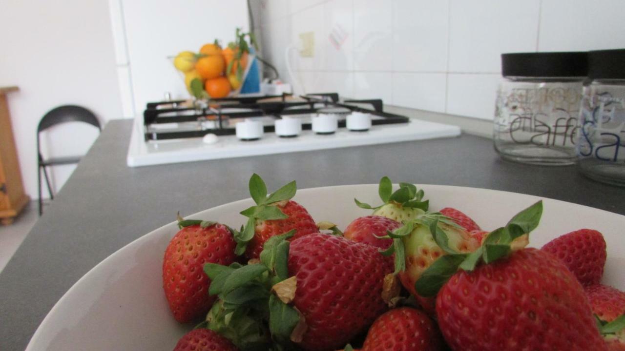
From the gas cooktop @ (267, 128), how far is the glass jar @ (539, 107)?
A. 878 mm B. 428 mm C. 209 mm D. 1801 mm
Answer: B
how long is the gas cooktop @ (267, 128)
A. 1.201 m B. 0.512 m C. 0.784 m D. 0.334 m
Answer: B
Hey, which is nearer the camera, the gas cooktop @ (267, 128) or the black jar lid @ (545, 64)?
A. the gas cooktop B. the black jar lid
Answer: B
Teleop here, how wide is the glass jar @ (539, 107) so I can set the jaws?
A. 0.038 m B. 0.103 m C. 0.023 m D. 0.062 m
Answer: B
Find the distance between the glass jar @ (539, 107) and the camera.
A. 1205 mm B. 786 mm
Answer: B
